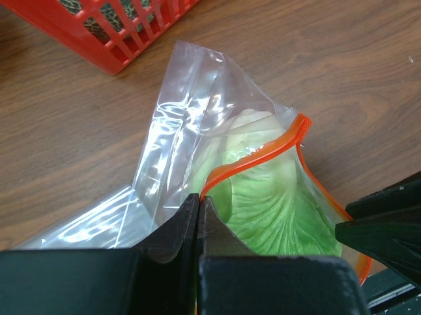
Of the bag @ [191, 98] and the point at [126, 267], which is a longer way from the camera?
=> Probably the bag @ [191, 98].
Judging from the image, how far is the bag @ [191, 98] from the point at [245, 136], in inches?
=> That's roughly 4.1 in.
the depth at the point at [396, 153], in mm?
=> Roughly 285 mm.
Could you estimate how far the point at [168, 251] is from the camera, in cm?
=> The depth is 7.3 cm.
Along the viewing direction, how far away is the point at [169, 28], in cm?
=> That's 27.9 cm.
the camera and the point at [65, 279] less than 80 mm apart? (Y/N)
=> Y
